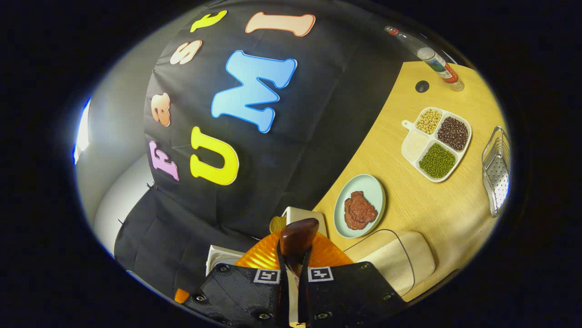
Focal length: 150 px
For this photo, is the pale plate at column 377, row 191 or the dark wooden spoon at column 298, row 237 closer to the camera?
the dark wooden spoon
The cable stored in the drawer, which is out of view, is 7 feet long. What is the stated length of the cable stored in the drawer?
The cable is stated to be 7 feet long.
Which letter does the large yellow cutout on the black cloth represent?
U
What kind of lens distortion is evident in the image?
Strong fisheye distortion
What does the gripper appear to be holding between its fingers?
A dark brown, spoon-like object
